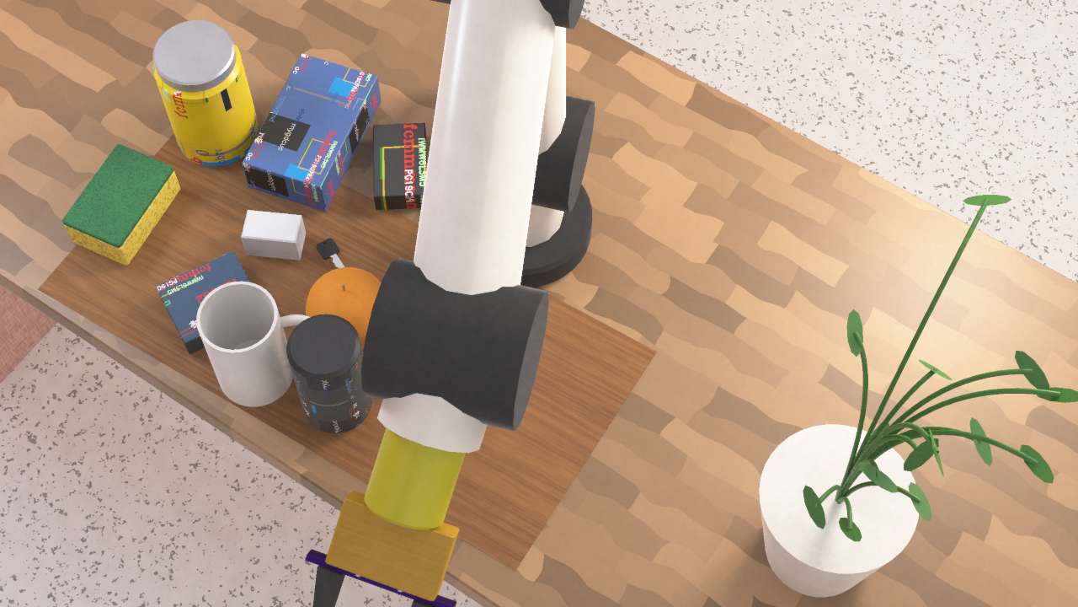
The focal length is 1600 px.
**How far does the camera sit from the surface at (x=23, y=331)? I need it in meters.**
2.27

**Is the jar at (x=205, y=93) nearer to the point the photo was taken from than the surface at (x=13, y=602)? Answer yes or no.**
yes

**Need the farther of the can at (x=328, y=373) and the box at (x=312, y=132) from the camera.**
box

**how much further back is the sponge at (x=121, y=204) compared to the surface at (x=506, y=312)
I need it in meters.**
0.44

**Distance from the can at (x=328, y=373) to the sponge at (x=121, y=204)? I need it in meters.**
0.33

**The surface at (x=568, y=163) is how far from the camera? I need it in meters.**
1.43

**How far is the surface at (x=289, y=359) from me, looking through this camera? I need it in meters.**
1.42

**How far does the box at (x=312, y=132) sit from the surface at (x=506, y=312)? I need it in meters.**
0.55

